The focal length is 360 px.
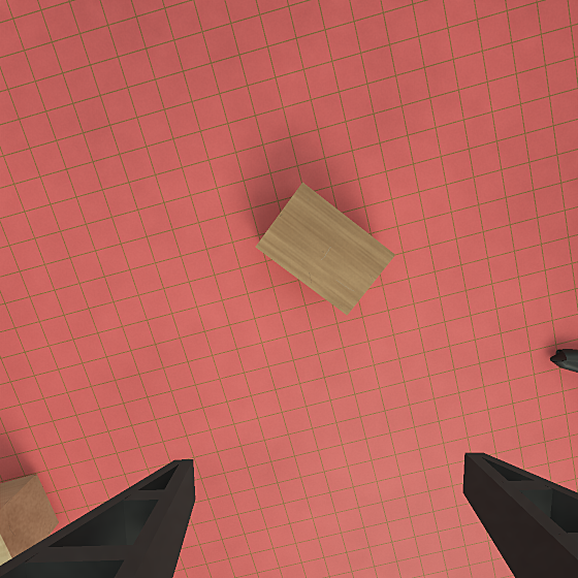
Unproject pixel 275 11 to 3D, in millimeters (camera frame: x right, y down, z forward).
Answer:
(-5, -107, 140)

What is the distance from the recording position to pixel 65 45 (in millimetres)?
142

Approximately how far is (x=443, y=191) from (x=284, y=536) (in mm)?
179

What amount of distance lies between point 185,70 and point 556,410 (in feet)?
0.722

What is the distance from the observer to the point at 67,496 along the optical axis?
176 mm

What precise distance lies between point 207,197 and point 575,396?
18.9 cm

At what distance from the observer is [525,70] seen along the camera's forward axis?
144 mm

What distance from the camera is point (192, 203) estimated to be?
0.501ft

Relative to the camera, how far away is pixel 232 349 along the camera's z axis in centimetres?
16.3

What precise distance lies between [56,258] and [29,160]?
0.135ft

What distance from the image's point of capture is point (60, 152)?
0.149 metres

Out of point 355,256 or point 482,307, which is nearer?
point 355,256

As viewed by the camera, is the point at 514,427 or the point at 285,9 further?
the point at 514,427

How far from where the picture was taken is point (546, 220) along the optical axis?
0.505ft

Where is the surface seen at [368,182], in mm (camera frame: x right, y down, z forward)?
(33, -45, 151)

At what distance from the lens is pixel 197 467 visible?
0.173m

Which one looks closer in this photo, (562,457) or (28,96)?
(28,96)

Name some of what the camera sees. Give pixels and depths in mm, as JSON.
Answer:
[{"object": "block", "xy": [324, 249], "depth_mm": 133}]
